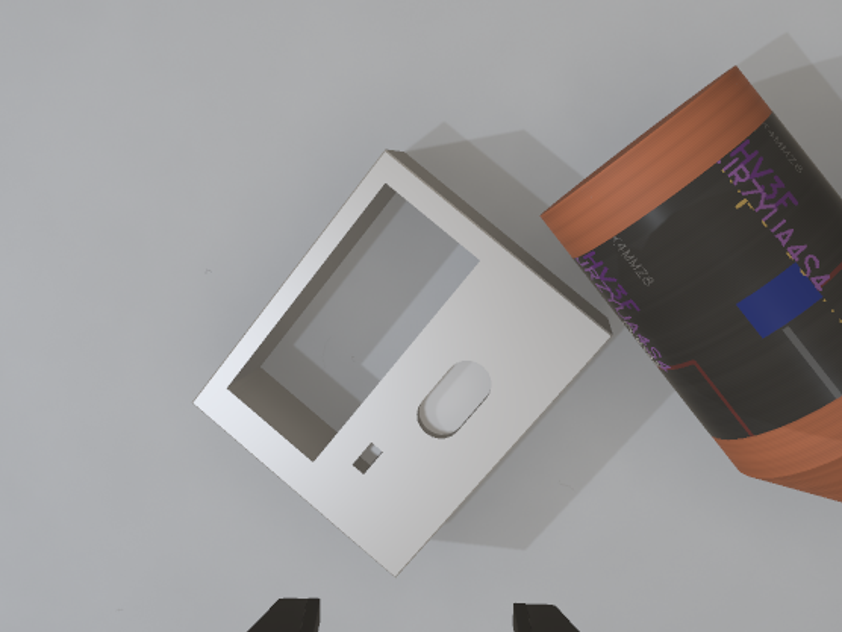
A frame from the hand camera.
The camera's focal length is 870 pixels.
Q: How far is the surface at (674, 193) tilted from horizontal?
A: 5°.
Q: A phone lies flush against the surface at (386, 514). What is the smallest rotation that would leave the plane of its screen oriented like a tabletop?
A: 0°.
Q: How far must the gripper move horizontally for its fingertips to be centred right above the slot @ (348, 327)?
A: 2 inches.
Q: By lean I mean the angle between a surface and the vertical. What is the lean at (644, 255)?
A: 60°.
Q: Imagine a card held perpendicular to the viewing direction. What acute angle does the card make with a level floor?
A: 13°.
